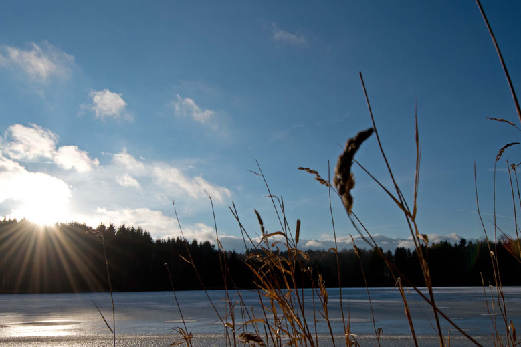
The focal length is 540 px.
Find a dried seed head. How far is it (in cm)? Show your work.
Position in the image: (345, 168)
Edge pixels: (344, 208), (360, 131)
Size in pixels = sqrt((360 - 344)**2 + (208 - 131)**2) = 79 px
Actual size ~ 8.0 cm
Distance from the camera = focal length * actual size / size in pixels = 540 * 8.0 / 79 = 54.7 cm
